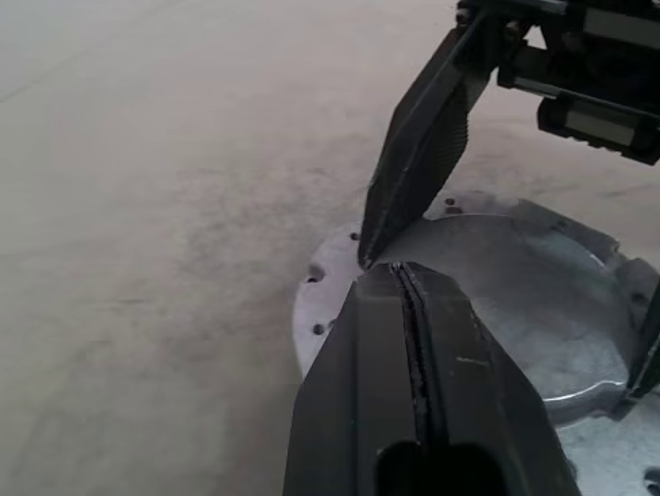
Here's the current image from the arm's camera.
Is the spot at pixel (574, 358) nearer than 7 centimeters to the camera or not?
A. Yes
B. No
B
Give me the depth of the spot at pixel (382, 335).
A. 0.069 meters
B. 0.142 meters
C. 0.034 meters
A
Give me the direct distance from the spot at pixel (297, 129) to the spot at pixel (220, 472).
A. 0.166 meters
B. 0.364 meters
A
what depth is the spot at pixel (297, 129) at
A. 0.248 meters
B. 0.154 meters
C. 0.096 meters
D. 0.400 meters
A
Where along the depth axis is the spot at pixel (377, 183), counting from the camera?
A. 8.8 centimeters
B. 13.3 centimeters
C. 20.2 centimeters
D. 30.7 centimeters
B
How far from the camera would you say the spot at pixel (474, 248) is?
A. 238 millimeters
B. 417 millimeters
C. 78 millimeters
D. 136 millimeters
D
